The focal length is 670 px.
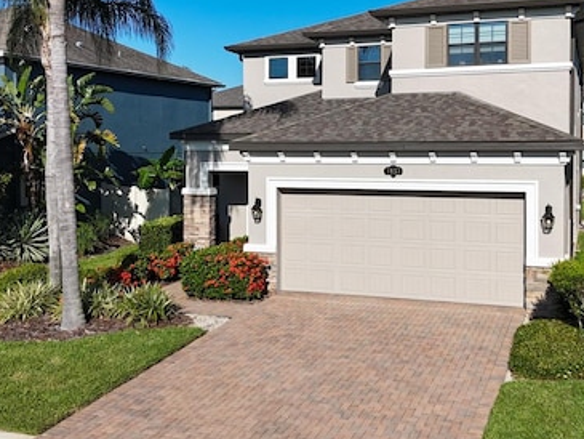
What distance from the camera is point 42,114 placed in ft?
69.1

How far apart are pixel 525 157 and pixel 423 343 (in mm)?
4322

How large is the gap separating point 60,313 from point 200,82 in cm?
1891

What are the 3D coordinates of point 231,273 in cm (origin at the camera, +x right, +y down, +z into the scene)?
(-125, 110, 1403)

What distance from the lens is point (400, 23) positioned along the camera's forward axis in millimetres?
17236

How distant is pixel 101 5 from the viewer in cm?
1537

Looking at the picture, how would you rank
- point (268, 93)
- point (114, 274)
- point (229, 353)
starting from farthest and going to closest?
point (268, 93) → point (114, 274) → point (229, 353)

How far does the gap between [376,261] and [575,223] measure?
7998mm

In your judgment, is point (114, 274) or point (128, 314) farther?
point (114, 274)

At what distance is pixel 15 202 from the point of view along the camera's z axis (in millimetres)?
21523

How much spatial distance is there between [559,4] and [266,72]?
10.5m

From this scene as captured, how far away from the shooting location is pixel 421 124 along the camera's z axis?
14.3 metres

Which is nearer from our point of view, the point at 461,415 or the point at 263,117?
the point at 461,415

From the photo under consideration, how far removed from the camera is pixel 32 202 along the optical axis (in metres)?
20.7

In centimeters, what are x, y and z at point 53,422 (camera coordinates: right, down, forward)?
(-278, 236, 807)

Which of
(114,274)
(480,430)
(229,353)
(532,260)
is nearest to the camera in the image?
(480,430)

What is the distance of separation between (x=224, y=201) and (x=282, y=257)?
622 cm

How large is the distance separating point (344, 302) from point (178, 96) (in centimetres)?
1764

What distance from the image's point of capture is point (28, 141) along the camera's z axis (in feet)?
66.5

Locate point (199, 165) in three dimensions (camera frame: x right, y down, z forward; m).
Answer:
(-2.62, -1.52, 19.10)

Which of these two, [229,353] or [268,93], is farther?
[268,93]

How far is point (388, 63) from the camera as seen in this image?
19895mm

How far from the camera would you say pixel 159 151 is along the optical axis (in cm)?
2807
